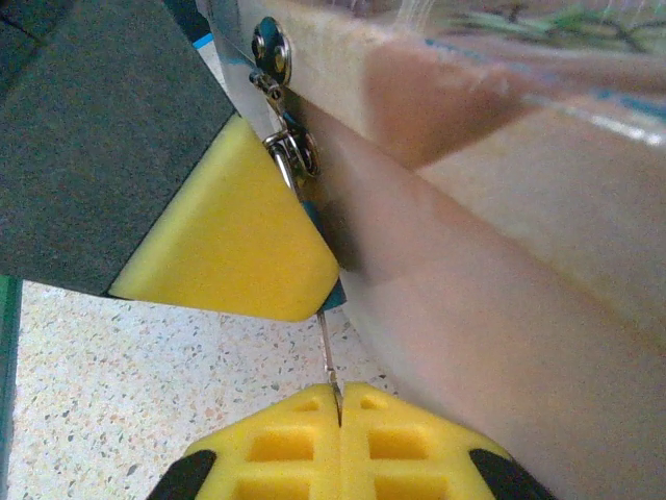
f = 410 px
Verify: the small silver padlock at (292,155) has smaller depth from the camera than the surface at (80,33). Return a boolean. False
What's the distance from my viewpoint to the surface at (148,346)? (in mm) Around 223 mm.
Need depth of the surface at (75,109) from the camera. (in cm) Around 6.2 cm.
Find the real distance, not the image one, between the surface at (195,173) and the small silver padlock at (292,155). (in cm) Around 3.4 cm.
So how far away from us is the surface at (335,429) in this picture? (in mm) Around 70 mm.
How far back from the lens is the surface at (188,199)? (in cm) Around 6.5 cm.
